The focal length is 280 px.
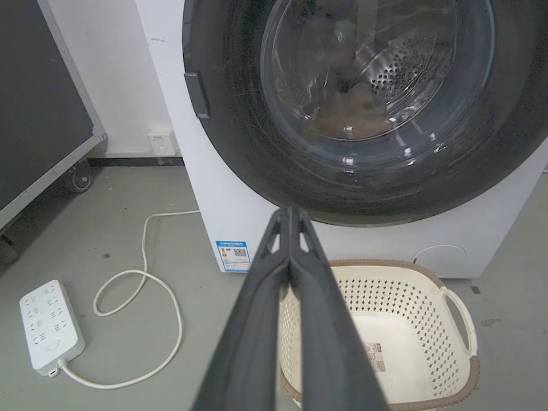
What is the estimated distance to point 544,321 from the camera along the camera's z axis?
540 mm

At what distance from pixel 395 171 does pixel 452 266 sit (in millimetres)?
319

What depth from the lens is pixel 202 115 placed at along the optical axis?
1.315 feet

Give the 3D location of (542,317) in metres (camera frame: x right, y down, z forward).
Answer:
(0.577, 0.244, 0.546)

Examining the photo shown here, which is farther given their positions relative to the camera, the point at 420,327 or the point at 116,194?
the point at 116,194

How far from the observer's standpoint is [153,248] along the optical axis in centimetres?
83.8

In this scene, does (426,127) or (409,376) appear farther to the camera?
(409,376)

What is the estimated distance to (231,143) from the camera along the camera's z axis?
43.0 centimetres

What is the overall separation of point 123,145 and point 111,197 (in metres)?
0.244

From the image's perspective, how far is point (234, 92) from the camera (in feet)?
1.280

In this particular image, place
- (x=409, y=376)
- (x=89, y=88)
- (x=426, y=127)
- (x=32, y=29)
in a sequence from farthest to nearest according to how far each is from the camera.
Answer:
(x=89, y=88) > (x=32, y=29) > (x=409, y=376) > (x=426, y=127)

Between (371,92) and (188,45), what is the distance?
0.267 m

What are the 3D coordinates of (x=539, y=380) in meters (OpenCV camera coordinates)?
(0.489, 0.326, 0.464)

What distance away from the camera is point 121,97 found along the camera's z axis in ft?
3.440

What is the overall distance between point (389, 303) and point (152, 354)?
20.01 inches

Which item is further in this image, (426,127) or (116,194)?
(116,194)

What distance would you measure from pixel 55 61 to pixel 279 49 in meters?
0.925

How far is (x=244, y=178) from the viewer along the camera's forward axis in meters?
0.468

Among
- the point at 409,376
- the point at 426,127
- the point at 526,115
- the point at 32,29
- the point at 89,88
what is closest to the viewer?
the point at 526,115

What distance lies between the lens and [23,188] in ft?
2.716

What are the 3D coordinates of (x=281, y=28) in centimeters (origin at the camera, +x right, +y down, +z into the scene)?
(0.9, -23.6, 36.3)

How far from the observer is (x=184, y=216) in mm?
936

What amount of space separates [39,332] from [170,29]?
0.701 meters
